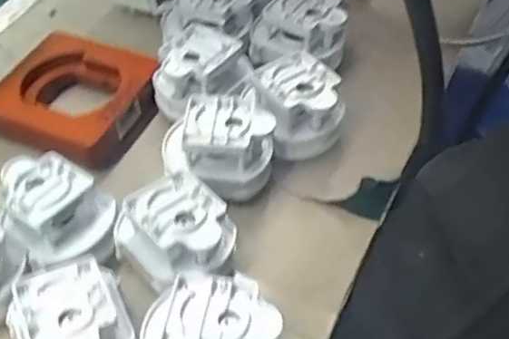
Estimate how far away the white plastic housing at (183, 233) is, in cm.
35.3
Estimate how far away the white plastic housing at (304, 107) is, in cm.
41.4
